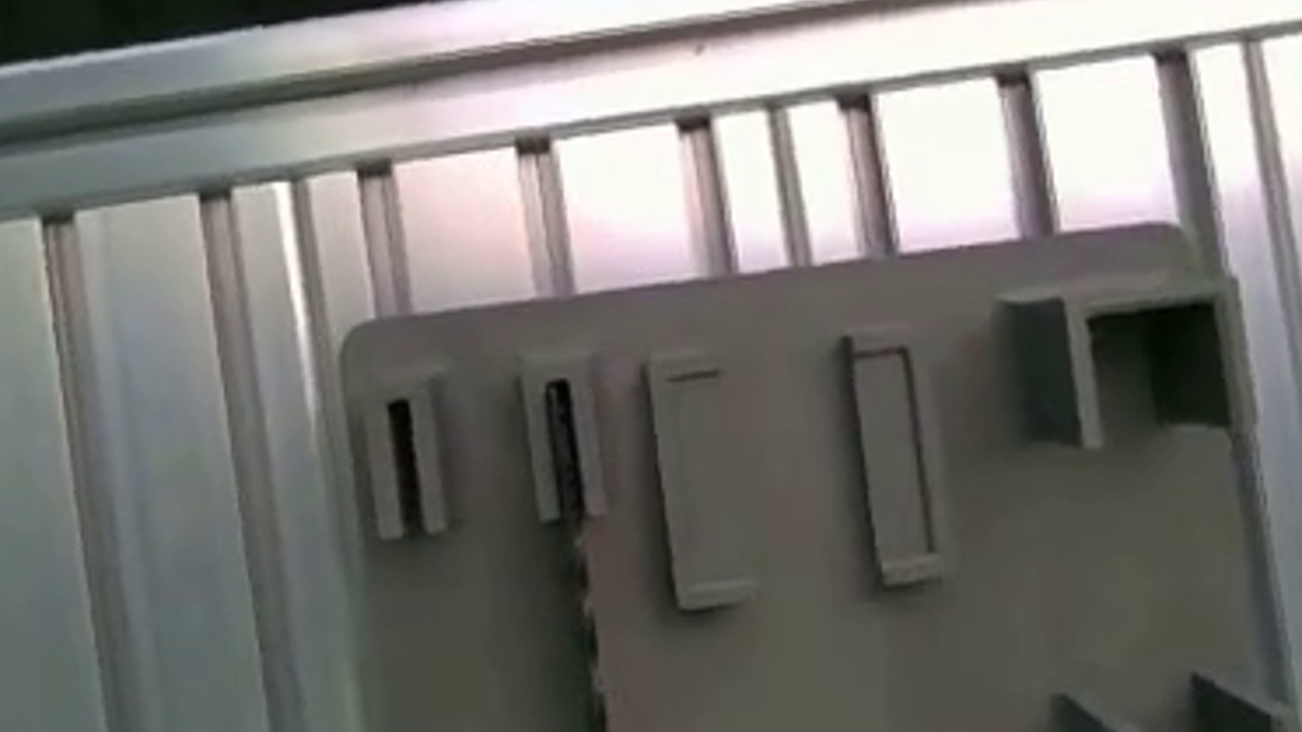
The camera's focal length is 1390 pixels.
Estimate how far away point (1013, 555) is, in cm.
32.9
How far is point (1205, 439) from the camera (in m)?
0.331
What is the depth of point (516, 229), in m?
0.339
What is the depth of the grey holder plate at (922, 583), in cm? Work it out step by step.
True size ≈ 20.9 cm
Edge pixels: (379, 728), (1253, 636)
Size in pixels = √((1253 − 379)² + (728 − 636)²) = 879 px
Depth = focal length × true size ÷ size in pixels = 1390 × 20.9 ÷ 879 = 33.1 cm
